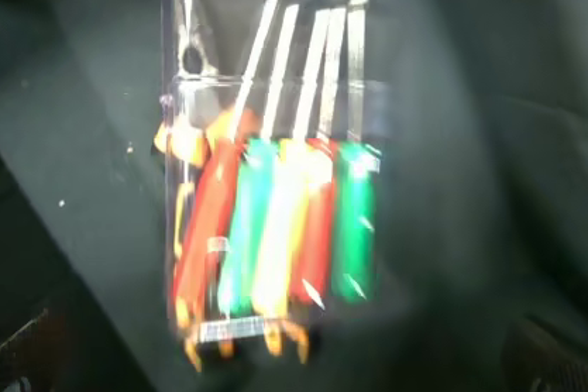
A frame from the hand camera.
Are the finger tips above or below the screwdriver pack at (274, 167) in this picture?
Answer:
below
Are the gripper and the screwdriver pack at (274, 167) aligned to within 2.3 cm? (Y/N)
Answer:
Y
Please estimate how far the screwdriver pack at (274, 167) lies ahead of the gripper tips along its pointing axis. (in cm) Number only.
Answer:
6.1
